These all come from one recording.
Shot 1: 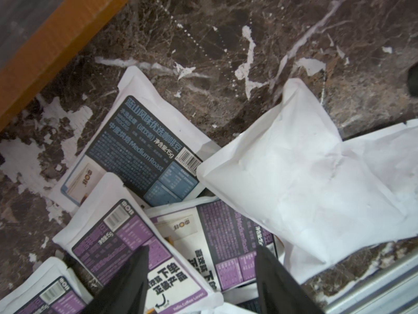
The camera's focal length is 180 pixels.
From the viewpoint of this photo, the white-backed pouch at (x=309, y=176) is 13.0 cm away.
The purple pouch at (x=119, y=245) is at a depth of 13.5 cm.
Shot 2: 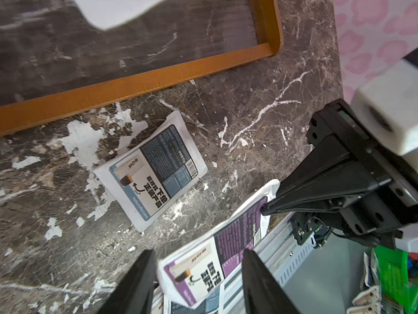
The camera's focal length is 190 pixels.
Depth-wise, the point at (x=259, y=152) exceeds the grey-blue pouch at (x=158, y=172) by 11.7 cm.
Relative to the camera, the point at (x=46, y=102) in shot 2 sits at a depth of 16.0 cm.
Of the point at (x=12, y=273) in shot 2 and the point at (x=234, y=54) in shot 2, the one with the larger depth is the point at (x=234, y=54) in shot 2.
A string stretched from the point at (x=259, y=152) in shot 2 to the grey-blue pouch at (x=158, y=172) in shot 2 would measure 19.8 cm.
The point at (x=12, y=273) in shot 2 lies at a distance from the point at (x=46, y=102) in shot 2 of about 15.5 cm.
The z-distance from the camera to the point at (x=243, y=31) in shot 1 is 12.8 cm.
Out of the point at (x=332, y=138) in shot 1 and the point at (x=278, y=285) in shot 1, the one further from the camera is the point at (x=332, y=138) in shot 1.
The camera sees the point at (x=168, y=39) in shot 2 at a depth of 24.2 cm.
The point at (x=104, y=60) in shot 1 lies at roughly 12.7 cm from the camera.
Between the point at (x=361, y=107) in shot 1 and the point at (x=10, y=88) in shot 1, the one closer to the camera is the point at (x=10, y=88) in shot 1.
